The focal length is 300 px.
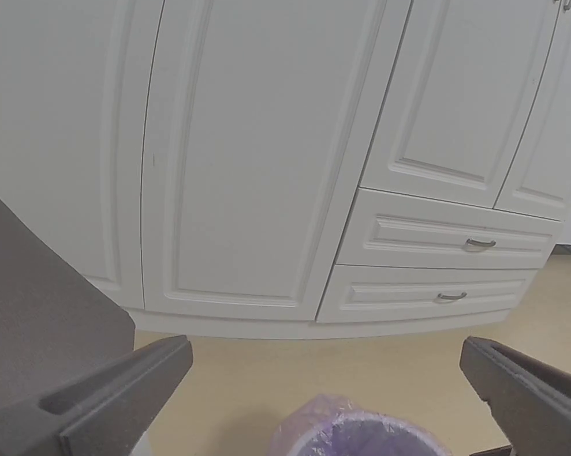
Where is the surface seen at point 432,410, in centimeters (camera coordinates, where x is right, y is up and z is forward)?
(34.1, -45.4, 61.7)

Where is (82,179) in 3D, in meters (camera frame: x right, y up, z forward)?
(-0.369, 0.079, 0.490)

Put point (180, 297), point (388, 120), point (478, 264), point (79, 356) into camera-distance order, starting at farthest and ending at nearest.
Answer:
1. point (478, 264)
2. point (180, 297)
3. point (388, 120)
4. point (79, 356)

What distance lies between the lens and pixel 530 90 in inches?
20.11

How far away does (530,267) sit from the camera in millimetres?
803

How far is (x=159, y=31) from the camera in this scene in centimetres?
39.3

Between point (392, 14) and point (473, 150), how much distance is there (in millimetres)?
348

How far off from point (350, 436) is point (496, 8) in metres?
0.81

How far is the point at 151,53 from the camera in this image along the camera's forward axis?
40.8 cm

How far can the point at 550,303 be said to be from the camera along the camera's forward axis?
110.6 cm

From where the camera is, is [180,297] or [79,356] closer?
[79,356]

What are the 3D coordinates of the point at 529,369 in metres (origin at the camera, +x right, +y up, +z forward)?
(0.065, -0.041, 0.062)

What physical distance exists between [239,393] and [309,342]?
0.24 meters

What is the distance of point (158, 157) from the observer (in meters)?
0.49

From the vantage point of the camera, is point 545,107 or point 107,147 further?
point 545,107

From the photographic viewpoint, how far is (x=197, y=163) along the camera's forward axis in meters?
0.51

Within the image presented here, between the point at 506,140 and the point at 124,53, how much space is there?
800 millimetres

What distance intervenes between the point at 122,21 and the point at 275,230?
0.46 m

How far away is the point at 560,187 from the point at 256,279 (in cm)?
91.8

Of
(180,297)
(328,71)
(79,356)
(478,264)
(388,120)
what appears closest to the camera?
(79,356)

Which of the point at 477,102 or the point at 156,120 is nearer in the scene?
the point at 156,120

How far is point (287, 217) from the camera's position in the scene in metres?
0.58

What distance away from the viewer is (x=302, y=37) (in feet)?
1.39
